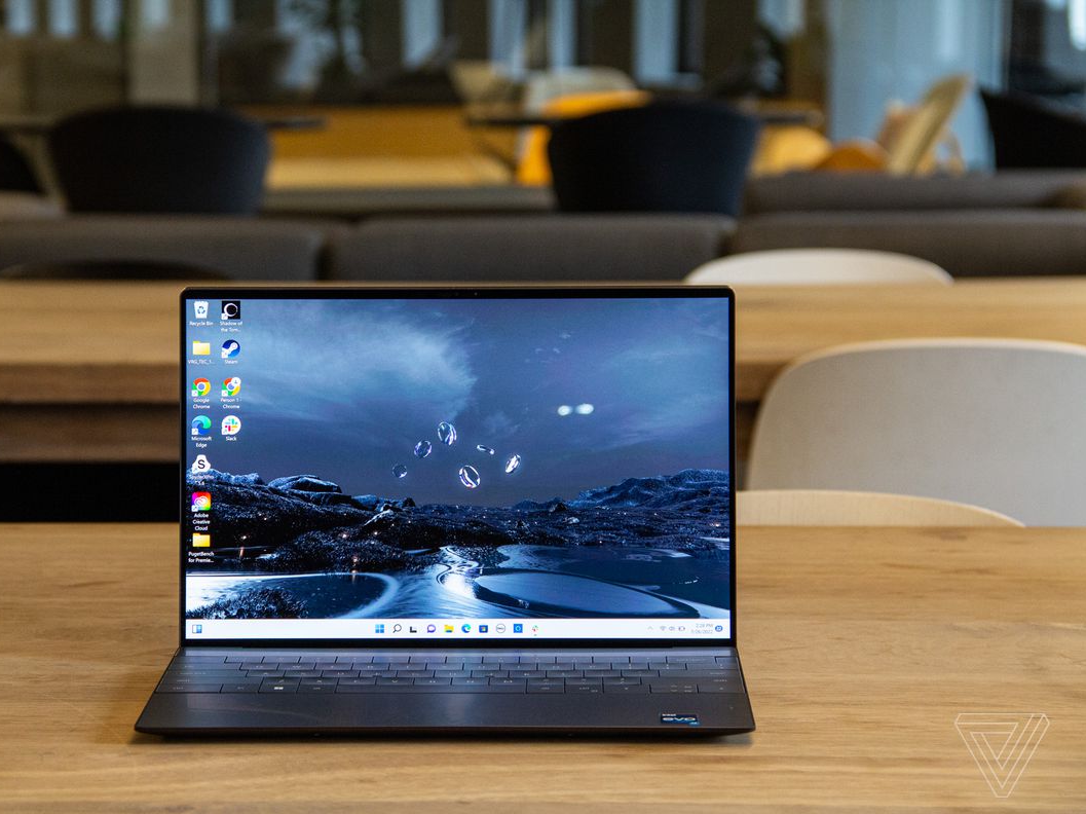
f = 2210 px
1. Actual length of the taskbar at [459, 629], please.
[1] 24 in
[2] 17 in
[3] 11 in
[3]
2. I'm curious how wide the laptop at [455, 513] is.
[1] 22 in
[2] 6 in
[3] 44 in
[4] 11 in
[4]
3. how far away is the taskbar at [459, 629] from the camera in this shot
[1] 46 in
[2] 135 in
[3] 79 in
[1]
4. Find the distance between the screen bezel at [473, 292] and the camera.
[1] 24 in
[2] 46 in
[2]
5. From the image, estimate how long the function key row at [454, 659] really is.
[1] 8 in
[2] 5 in
[3] 17 in
[4] 12 in
[4]
6. wondering how long the laptop keyboard at [452, 675] is
[1] 12 in
[2] 23 in
[3] 44 in
[1]
7. Report the longest visible dimension of the screen bezel at [473, 292].
[1] 12 in
[2] 18 in
[3] 7 in
[4] 29 in
[1]
